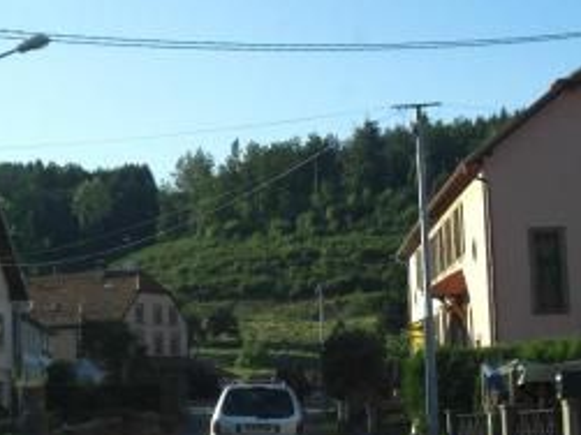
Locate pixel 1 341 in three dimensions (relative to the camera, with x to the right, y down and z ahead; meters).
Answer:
(-11.05, 4.72, 51.78)

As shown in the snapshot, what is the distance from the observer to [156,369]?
225 feet

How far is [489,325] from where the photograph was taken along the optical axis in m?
38.6

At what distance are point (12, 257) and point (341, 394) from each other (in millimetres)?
13821

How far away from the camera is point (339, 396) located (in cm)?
5462

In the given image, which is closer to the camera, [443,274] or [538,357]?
[538,357]

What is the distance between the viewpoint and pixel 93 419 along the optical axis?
155 ft

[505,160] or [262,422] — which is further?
[505,160]

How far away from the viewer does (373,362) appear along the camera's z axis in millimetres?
52082

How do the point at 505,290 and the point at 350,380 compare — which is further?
the point at 350,380

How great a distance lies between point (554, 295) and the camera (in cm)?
3856

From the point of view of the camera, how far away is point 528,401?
24.9 meters

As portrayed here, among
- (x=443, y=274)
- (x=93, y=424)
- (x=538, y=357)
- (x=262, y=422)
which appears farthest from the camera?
(x=443, y=274)

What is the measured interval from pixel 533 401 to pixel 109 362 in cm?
3939

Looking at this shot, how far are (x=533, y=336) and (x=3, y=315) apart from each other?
2262 cm

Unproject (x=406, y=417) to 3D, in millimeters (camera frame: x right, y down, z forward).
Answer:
(4143, 7179, 49236)

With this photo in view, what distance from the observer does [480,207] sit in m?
39.8

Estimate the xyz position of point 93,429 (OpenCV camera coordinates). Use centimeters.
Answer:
(-595, 641, 4103)

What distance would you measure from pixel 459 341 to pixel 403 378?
4.42m

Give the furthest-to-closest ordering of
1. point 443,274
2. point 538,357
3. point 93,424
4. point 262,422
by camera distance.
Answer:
1. point 443,274
2. point 93,424
3. point 538,357
4. point 262,422

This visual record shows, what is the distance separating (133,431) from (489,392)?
2134 cm

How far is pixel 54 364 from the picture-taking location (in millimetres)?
54171

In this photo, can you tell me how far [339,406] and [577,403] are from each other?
153 feet
